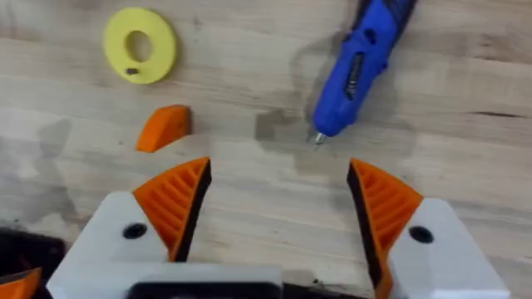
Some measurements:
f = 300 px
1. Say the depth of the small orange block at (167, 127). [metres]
0.339
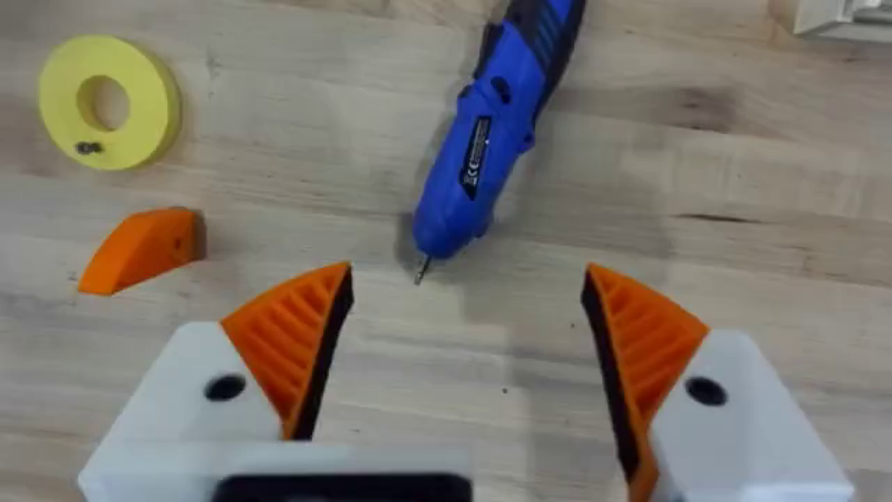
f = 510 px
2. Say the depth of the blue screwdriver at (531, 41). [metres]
0.306
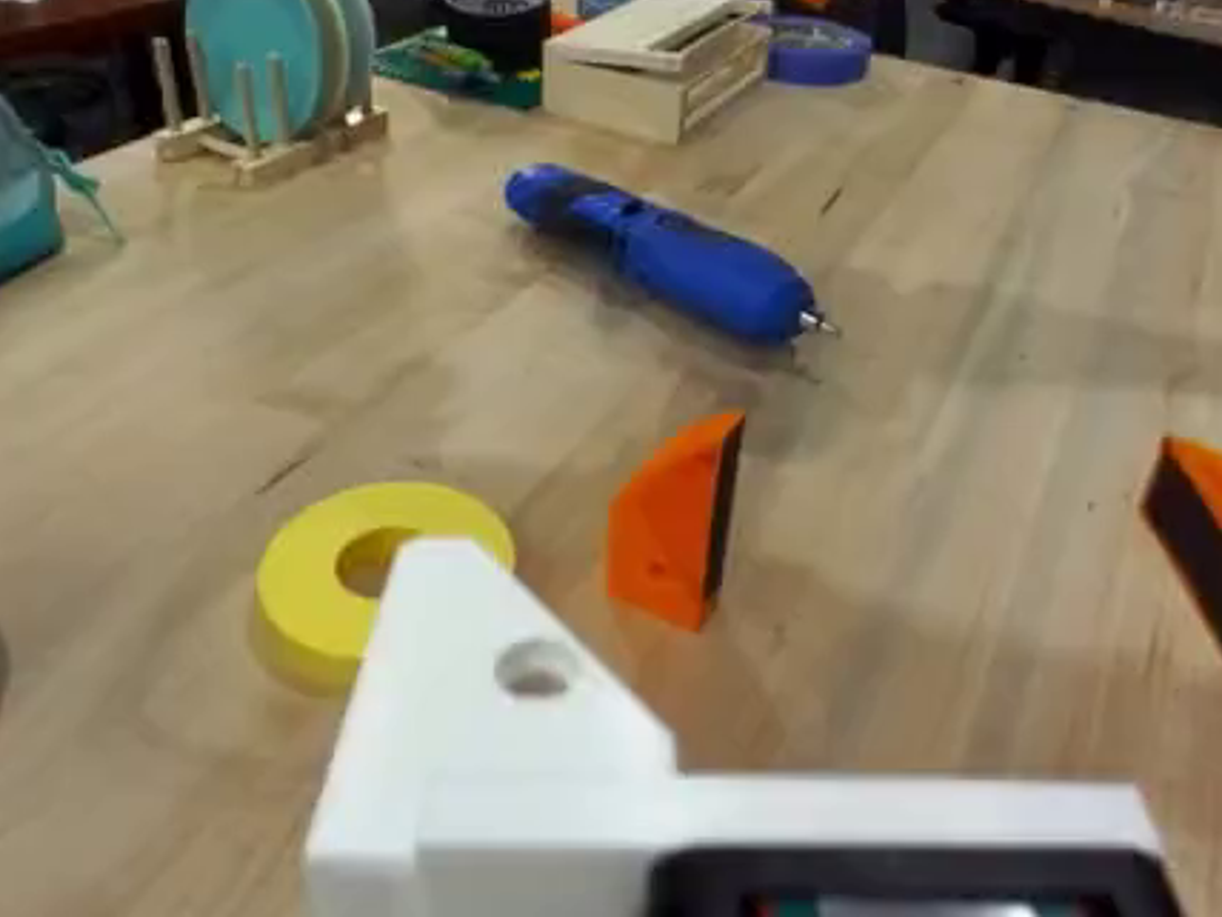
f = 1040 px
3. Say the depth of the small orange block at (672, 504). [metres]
0.359
